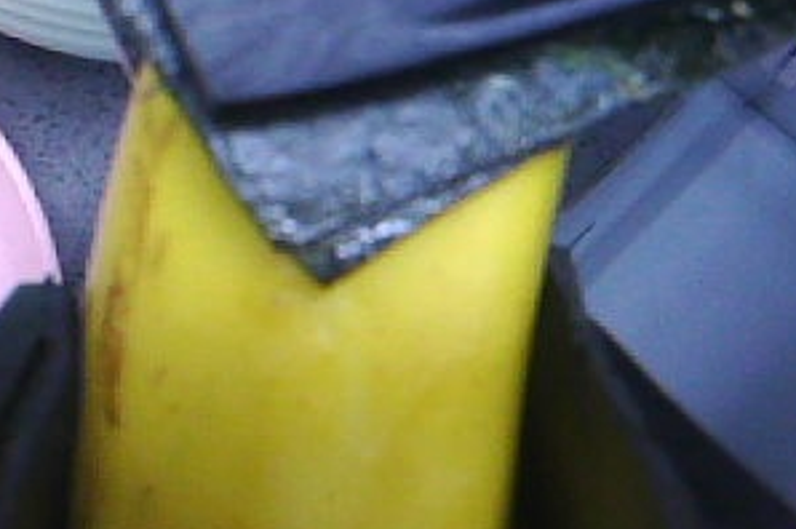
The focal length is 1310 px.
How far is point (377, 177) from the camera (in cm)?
10.2
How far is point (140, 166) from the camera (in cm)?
11.0
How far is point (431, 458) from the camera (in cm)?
10.7
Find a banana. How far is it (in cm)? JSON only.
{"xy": [297, 452], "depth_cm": 10.3}
